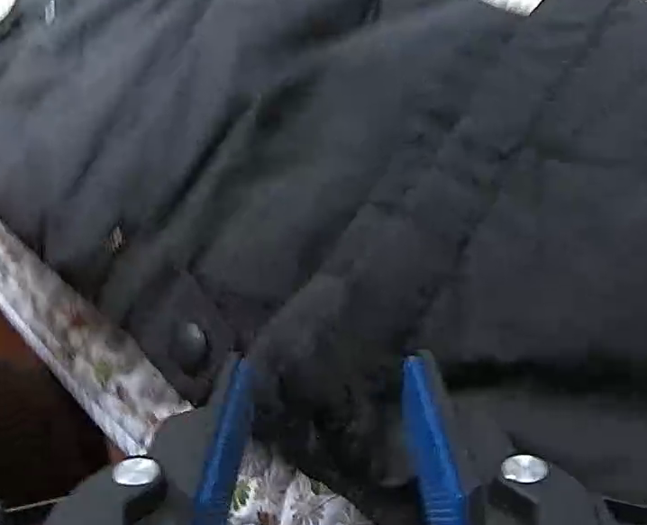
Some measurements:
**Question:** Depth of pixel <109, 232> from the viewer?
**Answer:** Somewhere near 240 millimeters.

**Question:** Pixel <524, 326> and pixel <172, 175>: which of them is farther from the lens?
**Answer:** That would be pixel <172, 175>.

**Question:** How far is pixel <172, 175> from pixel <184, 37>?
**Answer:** About 94 millimeters apart.

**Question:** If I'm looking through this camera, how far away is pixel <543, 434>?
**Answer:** 131 millimeters.

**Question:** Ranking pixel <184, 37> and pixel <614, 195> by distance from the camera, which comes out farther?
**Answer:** Pixel <184, 37>.

